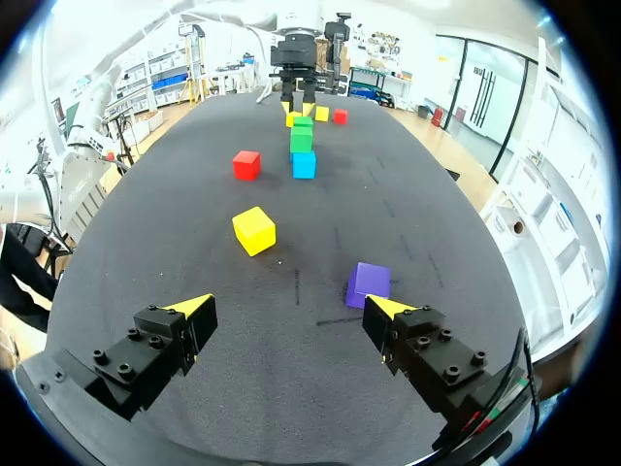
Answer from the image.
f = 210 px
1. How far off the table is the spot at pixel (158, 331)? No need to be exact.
roughly 10 cm
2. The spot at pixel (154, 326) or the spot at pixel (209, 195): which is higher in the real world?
the spot at pixel (154, 326)
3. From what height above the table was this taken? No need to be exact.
roughly 17 cm
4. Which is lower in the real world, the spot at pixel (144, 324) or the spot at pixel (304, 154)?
the spot at pixel (304, 154)
